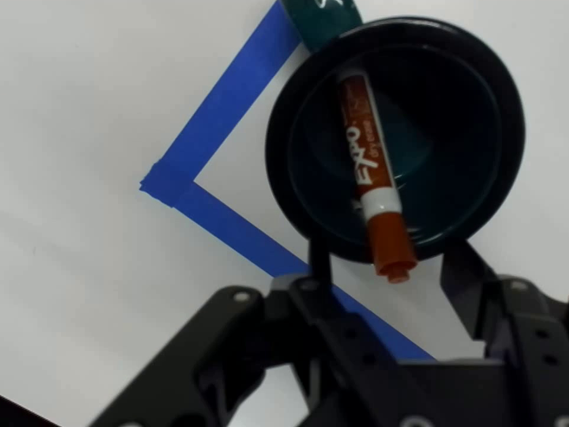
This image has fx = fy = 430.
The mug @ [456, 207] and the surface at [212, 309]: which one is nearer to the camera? The surface at [212, 309] sits closer.
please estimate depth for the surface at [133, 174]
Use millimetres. 283 millimetres.
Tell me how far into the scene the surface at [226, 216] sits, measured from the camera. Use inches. Maybe 11.3 inches.
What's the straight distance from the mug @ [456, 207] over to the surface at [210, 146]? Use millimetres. Around 151 millimetres.
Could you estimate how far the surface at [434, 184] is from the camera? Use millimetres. Estimated at 222 millimetres.
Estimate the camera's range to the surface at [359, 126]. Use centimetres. Estimated at 20.0 centimetres.
